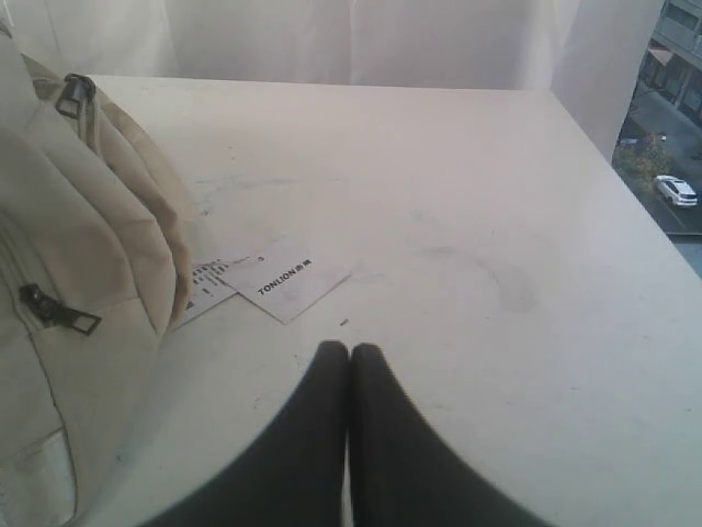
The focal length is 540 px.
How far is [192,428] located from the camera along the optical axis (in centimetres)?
28.5

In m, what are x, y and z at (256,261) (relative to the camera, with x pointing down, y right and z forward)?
(0.017, -0.069, 0.401)

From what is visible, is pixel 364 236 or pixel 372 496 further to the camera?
pixel 364 236

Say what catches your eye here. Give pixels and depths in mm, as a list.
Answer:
- label (287, 277): 386 mm

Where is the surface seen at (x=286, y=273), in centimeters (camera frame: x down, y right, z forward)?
(2.5, -4.5, 38.9)

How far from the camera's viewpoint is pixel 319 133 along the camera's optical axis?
59.1cm

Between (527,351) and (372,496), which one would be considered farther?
(527,351)

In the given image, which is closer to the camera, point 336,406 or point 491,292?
point 336,406

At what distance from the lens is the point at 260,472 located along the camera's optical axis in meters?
0.07

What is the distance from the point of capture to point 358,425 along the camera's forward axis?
9.0 cm

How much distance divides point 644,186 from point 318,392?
2.17m

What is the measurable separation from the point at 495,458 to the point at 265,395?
124 mm

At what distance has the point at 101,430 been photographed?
0.24m

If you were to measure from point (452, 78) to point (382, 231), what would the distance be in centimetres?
35.5

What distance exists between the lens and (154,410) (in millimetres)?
294

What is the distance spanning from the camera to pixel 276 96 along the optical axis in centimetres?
68.4

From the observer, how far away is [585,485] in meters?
0.26

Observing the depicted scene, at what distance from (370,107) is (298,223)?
0.869 ft
